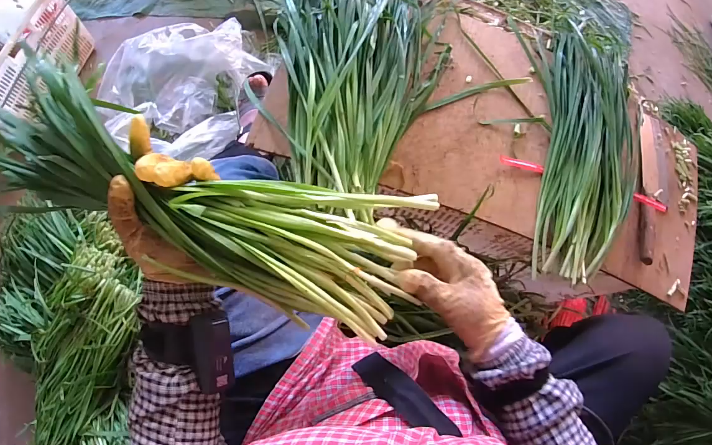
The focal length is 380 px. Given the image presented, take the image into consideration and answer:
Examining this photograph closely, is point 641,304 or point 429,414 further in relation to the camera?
point 641,304

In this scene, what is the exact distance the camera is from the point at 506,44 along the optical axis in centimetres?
55.8

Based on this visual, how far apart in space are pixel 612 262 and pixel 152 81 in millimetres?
1200

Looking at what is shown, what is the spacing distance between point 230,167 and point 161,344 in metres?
0.252

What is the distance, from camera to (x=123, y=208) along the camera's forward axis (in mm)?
263

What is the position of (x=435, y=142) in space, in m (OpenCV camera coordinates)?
(0.108, -0.110, 0.504)

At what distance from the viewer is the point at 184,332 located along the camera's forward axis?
0.967ft

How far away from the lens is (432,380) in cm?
36.6

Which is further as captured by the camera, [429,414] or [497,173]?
[497,173]

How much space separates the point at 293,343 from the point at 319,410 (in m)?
0.101

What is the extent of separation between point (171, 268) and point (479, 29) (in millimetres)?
580

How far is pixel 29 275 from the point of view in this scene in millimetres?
643

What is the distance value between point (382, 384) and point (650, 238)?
1.584ft

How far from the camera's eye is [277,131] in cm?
50.4

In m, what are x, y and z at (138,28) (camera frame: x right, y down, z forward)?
(-0.709, -0.695, 1.025)

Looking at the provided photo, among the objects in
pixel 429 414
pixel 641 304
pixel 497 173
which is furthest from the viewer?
pixel 641 304

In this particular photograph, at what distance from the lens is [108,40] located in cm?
99.0

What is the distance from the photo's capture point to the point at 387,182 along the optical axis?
19.34 inches

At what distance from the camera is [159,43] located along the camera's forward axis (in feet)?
2.717

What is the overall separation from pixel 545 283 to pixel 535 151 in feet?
1.205

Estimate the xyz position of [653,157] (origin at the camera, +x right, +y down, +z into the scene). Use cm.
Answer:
(52.7, -14.0, 52.0)

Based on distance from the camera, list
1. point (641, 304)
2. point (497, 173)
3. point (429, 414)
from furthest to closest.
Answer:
point (641, 304) > point (497, 173) > point (429, 414)

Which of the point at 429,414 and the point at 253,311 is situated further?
the point at 253,311
